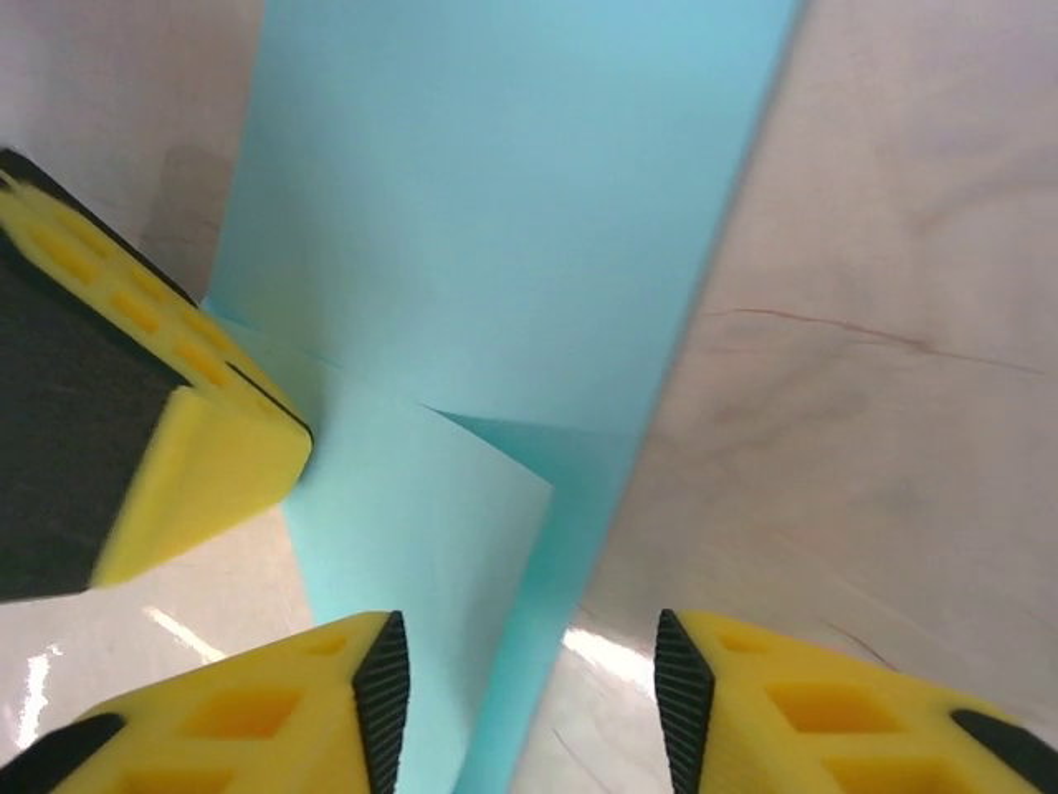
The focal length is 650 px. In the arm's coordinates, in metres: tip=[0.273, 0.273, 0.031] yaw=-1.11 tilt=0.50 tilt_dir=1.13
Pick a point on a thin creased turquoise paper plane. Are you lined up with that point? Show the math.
Thin creased turquoise paper plane: pixel (483, 189)
Going straight down, the gripper lands at: (574, 587)
Gap right in the image ~ -0.015 m
Gap up in the image ~ 0.070 m
Image right, in the arm's axes = (cos(yaw), sin(yaw)) = (cos(-1.11), sin(-1.11)) = (0.445, -0.896)
Image up, in the arm's axes = (-sin(yaw), cos(yaw)) = (0.896, 0.445)
Move = gap right * image right + gap up * image up = -0.015 * (0.445, -0.896) + 0.070 * (0.896, 0.445) = (0.056, 0.045) m
Target = tip + move = (0.273, 0.273) + (0.056, 0.045) = (0.329, 0.318) m
Length of the move = sqrt(0.056**2 + 0.045**2) = 0.072 m
Lined up (within 0.02 m)? 0.072 >= 0.02, so no
